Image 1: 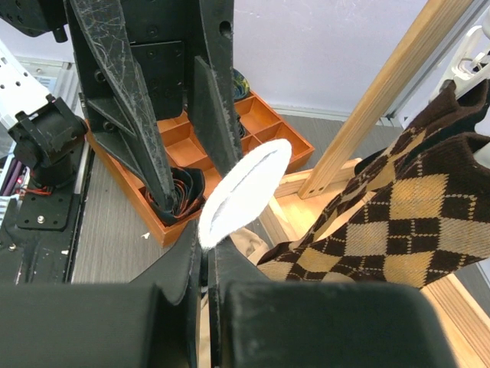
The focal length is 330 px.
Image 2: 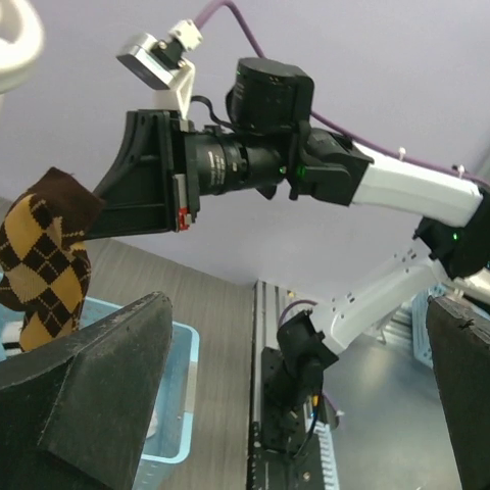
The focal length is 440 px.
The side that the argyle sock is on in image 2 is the left.
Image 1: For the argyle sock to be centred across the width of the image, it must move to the left.
